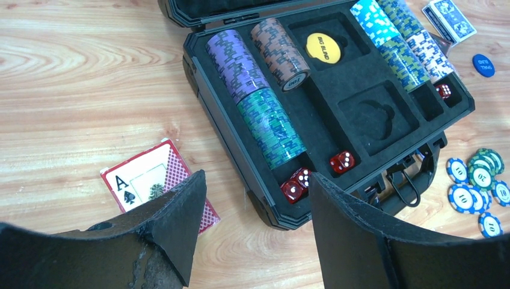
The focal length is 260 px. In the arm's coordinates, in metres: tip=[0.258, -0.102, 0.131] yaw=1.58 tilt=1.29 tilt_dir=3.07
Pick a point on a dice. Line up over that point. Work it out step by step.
Dice: at (342, 162)
Where the gripper would land: (224, 209)
Gap right in the picture ≈ 0.108 m
Gap up in the picture ≈ 0.044 m
Picture right, in the arm's axes = (cos(yaw), sin(yaw)) = (cos(1.58), sin(1.58)) = (-0.009, 1.000)
Picture up, in the arm's axes = (-sin(yaw), cos(yaw)) = (-1.000, -0.009)
Move = gap right * picture right + gap up * picture up = 0.108 * (-0.009, 1.000) + 0.044 * (-1.000, -0.009) = (-0.045, 0.108) m
New position = tip + move = (0.258, -0.102) + (-0.045, 0.108) = (0.213, 0.006) m
Distance to move = sqrt((-0.045)^2 + 0.108^2) = 0.117 m
Lined up before the move (within 0.02 m)? 0.117 >= 0.02, so no
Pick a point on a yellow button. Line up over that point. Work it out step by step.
Yellow button: at (323, 48)
Where the gripper would land: (224, 209)
Gap right in the picture ≈ 0.106 m
Gap up in the picture ≈ 0.196 m
Picture right, in the arm's axes = (cos(yaw), sin(yaw)) = (cos(1.58), sin(1.58)) = (-0.009, 1.000)
Picture up, in the arm's axes = (-sin(yaw), cos(yaw)) = (-1.000, -0.009)
Move = gap right * picture right + gap up * picture up = 0.106 * (-0.009, 1.000) + 0.196 * (-1.000, -0.009) = (-0.197, 0.104) m
New position = tip + move = (0.258, -0.102) + (-0.197, 0.104) = (0.061, 0.002) m
Distance to move = sqrt((-0.197)^2 + 0.104^2) = 0.223 m
Lined up before the move (within 0.02 m)? 0.223 >= 0.02, so no
